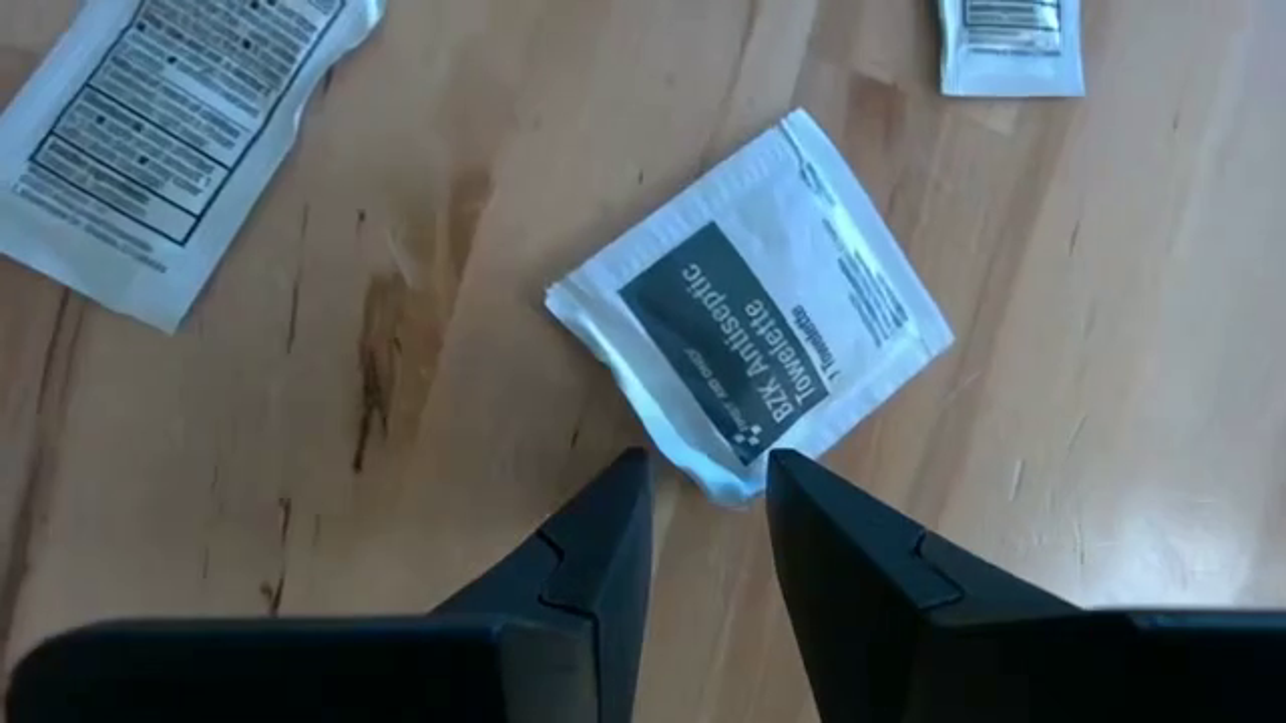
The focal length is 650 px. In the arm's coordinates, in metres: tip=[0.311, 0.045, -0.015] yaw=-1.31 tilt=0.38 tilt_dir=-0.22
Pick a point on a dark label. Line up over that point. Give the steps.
Dark label: pixel (774, 324)
Where the gripper would land: (720, 473)
Gap right in the picture ~ 0.007 m
Gap up in the picture ~ 0.025 m
Picture right, in the arm's axes = (cos(yaw), sin(yaw)) = (cos(-1.31), sin(-1.31)) = (0.258, -0.966)
Picture up, in the arm's axes = (-sin(yaw), cos(yaw)) = (0.966, 0.258)
Move = gap right * picture right + gap up * picture up = 0.007 * (0.258, -0.966) + 0.025 * (0.966, 0.258) = (0.026, 0.000) m
New position = tip + move = (0.311, 0.045) + (0.026, 0.000) = (0.337, 0.045) m
Distance to move = sqrt(0.026**2 + 0.000**2) = 0.026 m
Lined up to begin with (within 0.02 m)? 0.026 >= 0.02, so no
